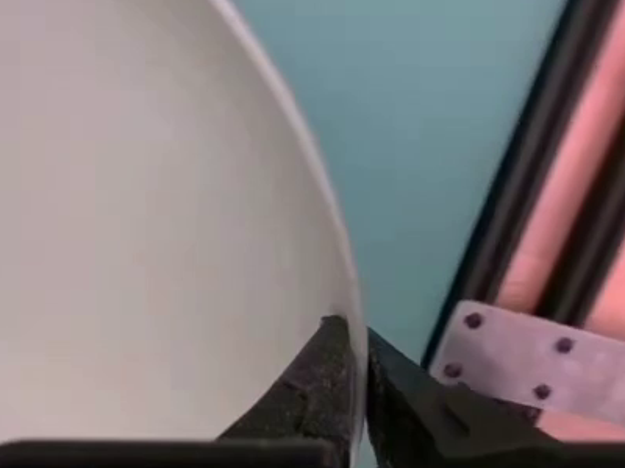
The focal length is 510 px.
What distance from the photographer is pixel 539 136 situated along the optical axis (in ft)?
0.748

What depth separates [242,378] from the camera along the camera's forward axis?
0.130m

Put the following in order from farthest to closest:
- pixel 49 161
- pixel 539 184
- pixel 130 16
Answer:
pixel 539 184, pixel 49 161, pixel 130 16

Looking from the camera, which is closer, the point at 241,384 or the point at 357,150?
the point at 241,384

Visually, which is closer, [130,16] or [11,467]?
[11,467]

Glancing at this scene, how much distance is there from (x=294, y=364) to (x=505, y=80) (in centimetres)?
20.4

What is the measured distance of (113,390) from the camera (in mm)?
147

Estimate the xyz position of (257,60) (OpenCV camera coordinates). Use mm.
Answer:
(-11, -35, 101)

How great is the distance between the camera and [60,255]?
140mm

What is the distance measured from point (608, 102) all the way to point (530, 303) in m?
0.096

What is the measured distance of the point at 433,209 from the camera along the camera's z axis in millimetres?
252

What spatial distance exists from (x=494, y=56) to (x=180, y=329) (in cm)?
18.9

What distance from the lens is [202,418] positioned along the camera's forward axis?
0.137 m

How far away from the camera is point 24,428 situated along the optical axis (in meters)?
0.153

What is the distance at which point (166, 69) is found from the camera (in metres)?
0.111

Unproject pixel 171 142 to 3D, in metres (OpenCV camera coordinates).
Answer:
(-0.033, -0.021, 0.118)

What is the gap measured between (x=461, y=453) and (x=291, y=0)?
220mm

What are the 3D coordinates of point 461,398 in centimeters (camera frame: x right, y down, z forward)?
(2.1, 2.3, 7.0)

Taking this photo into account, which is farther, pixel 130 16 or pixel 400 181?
pixel 400 181

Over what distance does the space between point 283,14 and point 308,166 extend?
0.153 metres

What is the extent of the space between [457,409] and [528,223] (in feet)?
0.624

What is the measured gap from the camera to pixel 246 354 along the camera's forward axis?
0.129 m

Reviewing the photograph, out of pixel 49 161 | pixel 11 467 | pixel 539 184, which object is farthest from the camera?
pixel 539 184
